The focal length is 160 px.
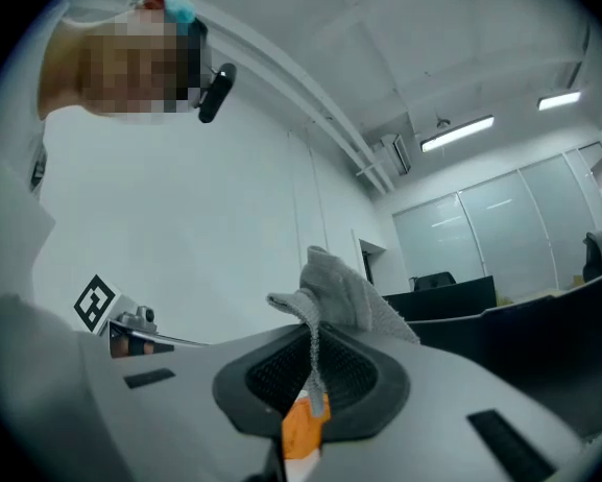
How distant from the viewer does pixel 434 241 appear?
6.686ft

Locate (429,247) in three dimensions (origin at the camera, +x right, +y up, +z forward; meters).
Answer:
(2.048, -0.097, 2.083)

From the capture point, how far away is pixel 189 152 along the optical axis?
695 mm

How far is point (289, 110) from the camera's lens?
169.3 centimetres

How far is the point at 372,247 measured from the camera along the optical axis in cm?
228.7

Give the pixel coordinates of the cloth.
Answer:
[336, 291]

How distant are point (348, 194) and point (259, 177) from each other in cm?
142.5

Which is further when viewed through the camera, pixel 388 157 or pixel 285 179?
pixel 388 157

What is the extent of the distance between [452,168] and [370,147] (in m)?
1.486

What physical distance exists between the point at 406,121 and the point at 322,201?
91.88 inches

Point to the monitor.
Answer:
[561, 336]

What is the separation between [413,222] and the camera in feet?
7.629

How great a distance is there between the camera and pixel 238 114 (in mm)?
1045

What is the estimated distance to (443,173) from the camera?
1.988m

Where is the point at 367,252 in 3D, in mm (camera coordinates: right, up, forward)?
(1170, -208, 2628)

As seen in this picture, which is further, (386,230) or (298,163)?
(386,230)

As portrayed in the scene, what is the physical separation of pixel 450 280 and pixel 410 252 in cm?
152.5

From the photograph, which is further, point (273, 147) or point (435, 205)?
point (435, 205)

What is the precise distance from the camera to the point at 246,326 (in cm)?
66.7
